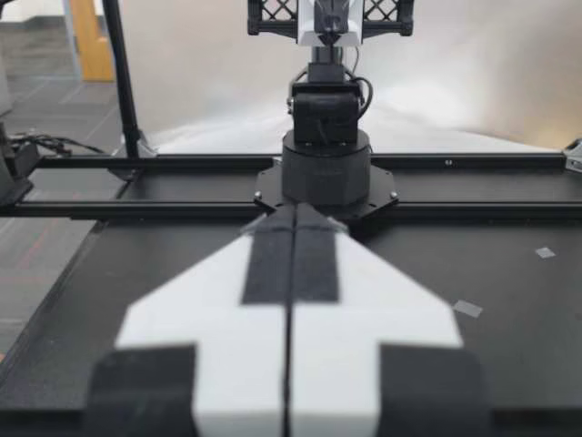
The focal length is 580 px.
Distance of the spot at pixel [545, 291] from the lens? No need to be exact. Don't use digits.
sixty-six centimetres
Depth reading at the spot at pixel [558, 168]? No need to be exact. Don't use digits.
ninety-six centimetres
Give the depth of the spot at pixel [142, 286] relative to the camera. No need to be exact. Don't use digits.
sixty-eight centimetres
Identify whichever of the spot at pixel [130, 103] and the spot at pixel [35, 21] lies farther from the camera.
the spot at pixel [35, 21]
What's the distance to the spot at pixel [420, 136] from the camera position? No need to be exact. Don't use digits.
one hundred four centimetres
